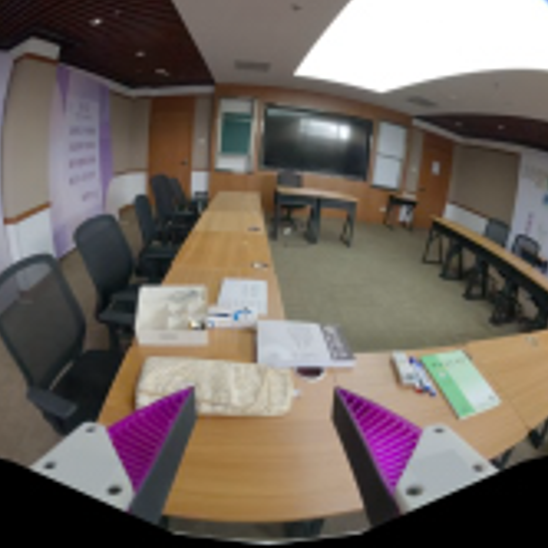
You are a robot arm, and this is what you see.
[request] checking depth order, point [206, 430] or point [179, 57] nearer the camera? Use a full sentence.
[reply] The nearer to the camera, of point [206, 430] and point [179, 57], is point [206, 430].
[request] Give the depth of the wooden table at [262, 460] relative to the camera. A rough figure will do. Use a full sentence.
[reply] In this image, the depth of the wooden table at [262, 460] is roughly 0.5 m.
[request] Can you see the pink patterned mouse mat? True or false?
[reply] False
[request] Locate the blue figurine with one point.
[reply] I don't see a blue figurine.
